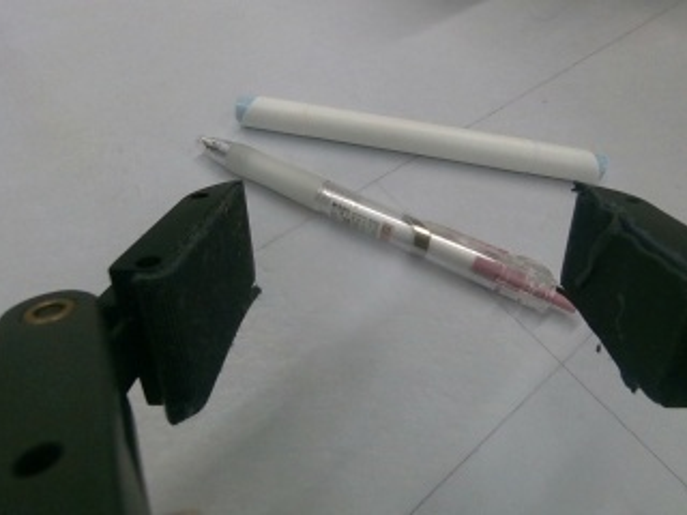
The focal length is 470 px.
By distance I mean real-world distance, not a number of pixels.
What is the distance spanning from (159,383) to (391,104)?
0.158 meters

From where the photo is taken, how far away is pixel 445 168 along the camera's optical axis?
0.601ft

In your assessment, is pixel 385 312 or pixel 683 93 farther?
pixel 683 93

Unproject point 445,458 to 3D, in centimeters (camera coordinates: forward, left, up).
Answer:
(12.7, -2.9, -5.6)

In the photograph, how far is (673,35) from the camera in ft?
0.770

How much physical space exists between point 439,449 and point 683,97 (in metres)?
0.204

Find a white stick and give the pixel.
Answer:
(421, 138)

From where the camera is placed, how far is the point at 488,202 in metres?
0.174

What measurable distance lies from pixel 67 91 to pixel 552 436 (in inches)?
8.87

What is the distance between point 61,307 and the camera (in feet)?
0.255

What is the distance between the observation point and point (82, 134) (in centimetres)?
18.9

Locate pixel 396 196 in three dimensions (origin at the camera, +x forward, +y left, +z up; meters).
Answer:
(0.176, -0.020, 0.023)

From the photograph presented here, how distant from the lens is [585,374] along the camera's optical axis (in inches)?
5.51

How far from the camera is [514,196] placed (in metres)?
0.176

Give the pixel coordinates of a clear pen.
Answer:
(385, 226)

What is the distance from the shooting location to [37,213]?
0.169 meters

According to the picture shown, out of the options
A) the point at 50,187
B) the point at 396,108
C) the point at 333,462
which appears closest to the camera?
the point at 333,462

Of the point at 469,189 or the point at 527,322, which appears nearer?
the point at 527,322

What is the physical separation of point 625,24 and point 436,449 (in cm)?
24.5
